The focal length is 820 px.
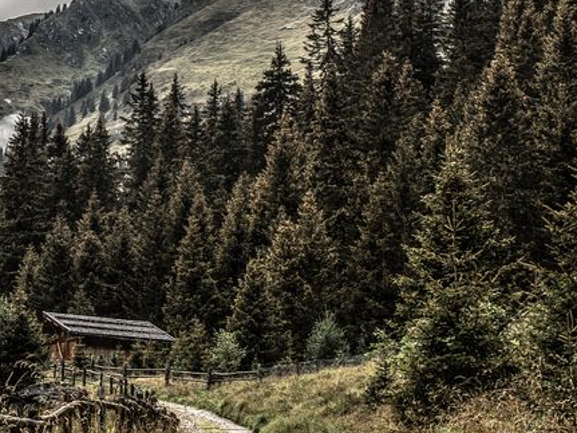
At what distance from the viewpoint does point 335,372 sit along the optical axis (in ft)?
136

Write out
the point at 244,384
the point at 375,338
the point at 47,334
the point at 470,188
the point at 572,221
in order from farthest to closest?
the point at 47,334 → the point at 375,338 → the point at 244,384 → the point at 470,188 → the point at 572,221

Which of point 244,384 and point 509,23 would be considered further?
point 509,23

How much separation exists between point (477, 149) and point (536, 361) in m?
41.7

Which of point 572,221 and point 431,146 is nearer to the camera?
point 572,221

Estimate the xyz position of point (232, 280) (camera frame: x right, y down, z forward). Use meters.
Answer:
(-5.02, 5.59, 71.62)

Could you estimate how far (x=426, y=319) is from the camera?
21891mm

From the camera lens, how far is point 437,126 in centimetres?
6454

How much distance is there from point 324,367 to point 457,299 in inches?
1044

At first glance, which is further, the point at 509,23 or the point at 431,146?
the point at 509,23

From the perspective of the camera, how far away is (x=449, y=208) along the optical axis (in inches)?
1072

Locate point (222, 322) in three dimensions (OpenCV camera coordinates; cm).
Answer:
(-567, 893, 6952)

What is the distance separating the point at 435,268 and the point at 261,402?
1435 cm

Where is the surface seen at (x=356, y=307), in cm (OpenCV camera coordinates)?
(471, 649, 6026)

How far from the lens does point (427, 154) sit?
61916 mm

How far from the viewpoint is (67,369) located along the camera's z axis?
174ft

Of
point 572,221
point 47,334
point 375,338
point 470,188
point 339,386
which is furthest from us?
point 47,334

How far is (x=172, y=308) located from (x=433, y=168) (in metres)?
27.4

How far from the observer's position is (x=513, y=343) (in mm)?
20371

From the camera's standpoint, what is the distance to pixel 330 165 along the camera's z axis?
7381 centimetres

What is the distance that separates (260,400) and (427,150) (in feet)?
95.5

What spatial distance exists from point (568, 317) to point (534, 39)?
60.6 m

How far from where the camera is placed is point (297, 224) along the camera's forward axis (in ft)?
213
